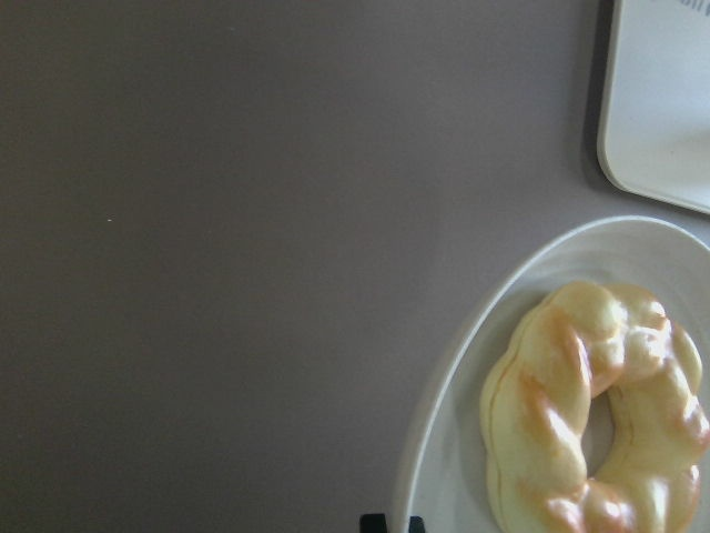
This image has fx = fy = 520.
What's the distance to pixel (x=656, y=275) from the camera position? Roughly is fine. 20cm
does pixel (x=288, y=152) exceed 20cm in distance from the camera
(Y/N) Y
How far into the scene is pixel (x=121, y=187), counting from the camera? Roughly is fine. 29cm
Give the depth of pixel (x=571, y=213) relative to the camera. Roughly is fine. 42cm
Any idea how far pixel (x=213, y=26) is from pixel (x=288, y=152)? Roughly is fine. 8cm
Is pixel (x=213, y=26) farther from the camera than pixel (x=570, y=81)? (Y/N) N
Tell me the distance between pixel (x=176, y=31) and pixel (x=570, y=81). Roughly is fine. 30cm
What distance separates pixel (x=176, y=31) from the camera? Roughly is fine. 30cm
